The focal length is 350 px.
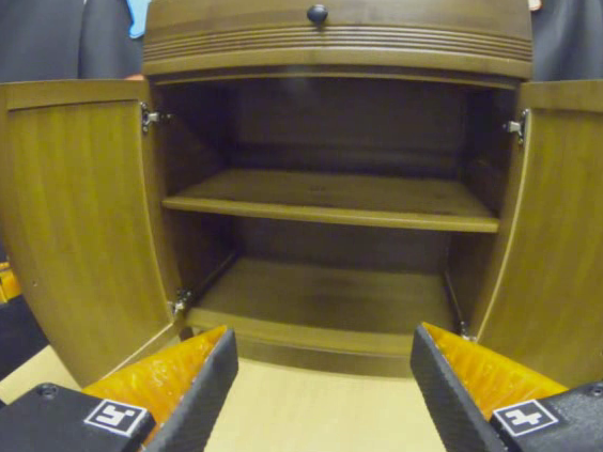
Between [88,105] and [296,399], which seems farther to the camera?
[296,399]

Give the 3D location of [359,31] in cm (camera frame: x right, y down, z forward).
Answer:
(7.0, -27.5, 35.8)

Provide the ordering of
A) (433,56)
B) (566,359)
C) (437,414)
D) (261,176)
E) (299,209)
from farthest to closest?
1. (261,176)
2. (299,209)
3. (433,56)
4. (566,359)
5. (437,414)

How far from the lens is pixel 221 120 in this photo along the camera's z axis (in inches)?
29.31

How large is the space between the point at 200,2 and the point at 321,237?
687 mm

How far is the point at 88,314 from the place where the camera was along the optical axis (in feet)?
1.39

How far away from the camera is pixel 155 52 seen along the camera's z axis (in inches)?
16.80

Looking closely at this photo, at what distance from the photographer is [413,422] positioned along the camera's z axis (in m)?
0.47

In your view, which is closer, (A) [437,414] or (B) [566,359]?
(A) [437,414]

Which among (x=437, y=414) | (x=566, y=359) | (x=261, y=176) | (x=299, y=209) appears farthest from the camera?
(x=261, y=176)

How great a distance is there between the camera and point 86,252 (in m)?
0.42

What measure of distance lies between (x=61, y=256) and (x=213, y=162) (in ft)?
1.42

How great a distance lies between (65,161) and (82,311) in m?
0.24

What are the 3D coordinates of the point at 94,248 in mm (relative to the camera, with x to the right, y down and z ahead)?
(-302, 43, 434)

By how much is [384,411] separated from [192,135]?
0.68 m

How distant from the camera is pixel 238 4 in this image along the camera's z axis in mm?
372

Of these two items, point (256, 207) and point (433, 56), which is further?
point (256, 207)

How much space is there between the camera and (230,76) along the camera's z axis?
425mm

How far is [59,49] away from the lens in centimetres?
84.0

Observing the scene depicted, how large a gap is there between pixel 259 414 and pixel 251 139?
689 millimetres

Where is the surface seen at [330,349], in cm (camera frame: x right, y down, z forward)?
(5.2, 26.6, 60.4)

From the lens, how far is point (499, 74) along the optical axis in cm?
33.6

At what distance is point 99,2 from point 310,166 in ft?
3.66
